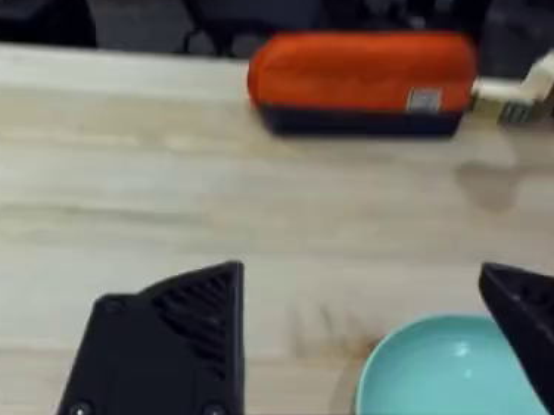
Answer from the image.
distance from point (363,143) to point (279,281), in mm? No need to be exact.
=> 216 mm
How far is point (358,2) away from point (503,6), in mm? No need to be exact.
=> 1100 mm
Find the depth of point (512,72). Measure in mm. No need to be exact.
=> 2998 mm
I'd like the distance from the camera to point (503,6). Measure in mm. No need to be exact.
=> 3622 mm
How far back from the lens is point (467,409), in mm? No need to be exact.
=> 360 mm
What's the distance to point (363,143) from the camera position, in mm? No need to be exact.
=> 572 mm
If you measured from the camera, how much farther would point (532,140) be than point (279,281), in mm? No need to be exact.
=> 193 mm
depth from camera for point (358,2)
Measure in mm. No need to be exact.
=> 3166 mm
